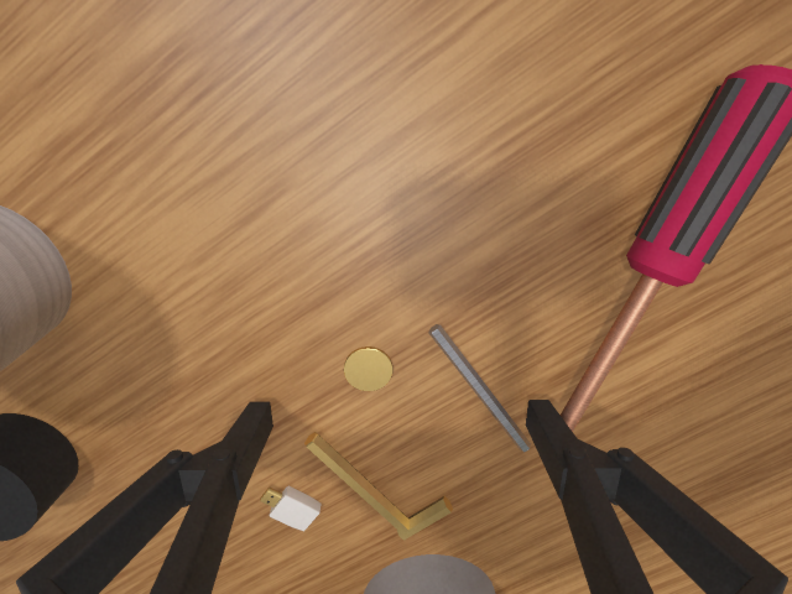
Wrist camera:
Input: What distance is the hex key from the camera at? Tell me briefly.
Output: Around 0.182m.
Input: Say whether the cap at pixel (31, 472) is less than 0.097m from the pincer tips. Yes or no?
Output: no
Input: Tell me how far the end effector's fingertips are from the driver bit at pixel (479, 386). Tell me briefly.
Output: Looks like 0.033m.
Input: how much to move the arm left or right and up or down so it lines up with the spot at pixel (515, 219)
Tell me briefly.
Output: You'd go 0.040m right and 0.075m up.
